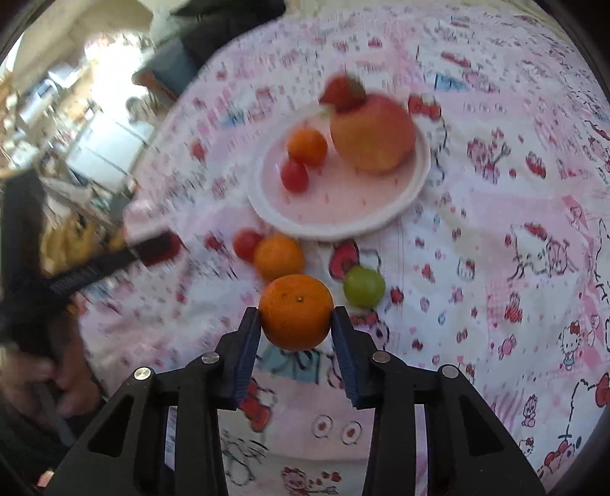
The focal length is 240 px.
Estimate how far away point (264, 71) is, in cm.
36.7
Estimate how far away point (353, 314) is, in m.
0.173
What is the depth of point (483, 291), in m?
0.132
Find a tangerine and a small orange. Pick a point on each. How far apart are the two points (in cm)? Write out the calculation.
Tangerine: at (308, 147), depth ≈ 22.6 cm
Small orange: at (295, 305), depth ≈ 11.0 cm
Difference in the image plane ≈ 13.6 cm
Depth difference = 22.6 - 11.0 = 11.6 cm
Total distance = √(difference in the image plane² + depth difference²) = √(13.6² + 11.6²) = 17.9 cm
